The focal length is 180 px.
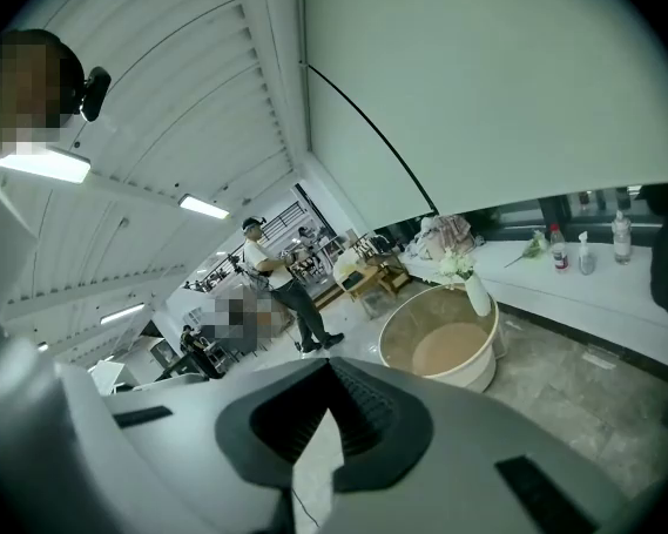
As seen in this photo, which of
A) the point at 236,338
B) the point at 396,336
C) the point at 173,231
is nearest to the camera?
the point at 396,336

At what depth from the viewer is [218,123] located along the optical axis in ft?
4.943

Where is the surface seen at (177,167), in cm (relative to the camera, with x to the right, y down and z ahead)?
(-191.1, -124.3, 157.2)

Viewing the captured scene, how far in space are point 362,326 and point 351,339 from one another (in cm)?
21.1

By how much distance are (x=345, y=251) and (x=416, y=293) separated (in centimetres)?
229.1

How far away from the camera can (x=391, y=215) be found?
2101 mm

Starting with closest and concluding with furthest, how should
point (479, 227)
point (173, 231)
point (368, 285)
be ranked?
point (479, 227) < point (368, 285) < point (173, 231)

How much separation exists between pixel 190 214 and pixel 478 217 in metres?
3.961

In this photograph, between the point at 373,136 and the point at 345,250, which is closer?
the point at 373,136

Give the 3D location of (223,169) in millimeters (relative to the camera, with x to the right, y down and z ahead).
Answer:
(-1704, -1525, 2282)

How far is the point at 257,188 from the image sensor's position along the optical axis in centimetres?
353.5

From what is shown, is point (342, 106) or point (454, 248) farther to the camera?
point (342, 106)

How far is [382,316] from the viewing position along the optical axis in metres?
2.043

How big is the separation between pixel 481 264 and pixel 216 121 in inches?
113.10

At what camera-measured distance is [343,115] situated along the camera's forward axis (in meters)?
1.432

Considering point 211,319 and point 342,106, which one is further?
point 211,319

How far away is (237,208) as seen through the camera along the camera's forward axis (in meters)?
3.647

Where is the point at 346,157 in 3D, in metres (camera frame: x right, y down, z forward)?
(0.168, -1.388, 2.047)

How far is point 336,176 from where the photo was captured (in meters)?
2.798

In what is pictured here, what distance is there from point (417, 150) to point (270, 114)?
2.129 m

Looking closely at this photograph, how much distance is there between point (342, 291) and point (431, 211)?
277.6 centimetres

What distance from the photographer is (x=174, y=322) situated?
4103 millimetres

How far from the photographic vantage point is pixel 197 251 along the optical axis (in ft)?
12.617
